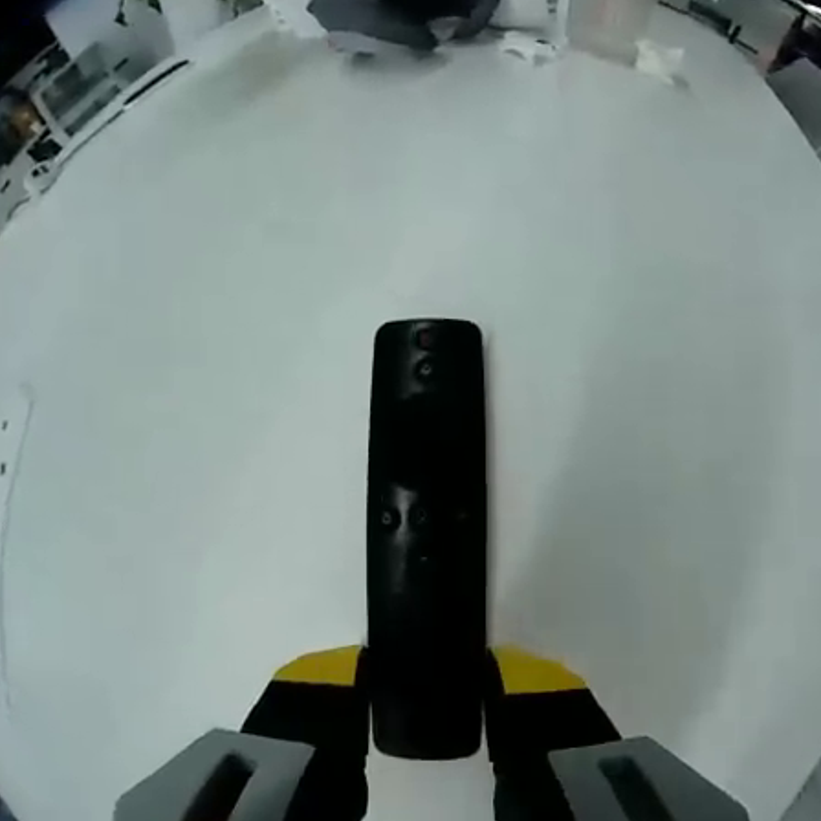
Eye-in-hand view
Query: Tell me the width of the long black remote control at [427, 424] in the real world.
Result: 3.4 cm.
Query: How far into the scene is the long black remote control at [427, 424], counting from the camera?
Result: 10.9 cm.
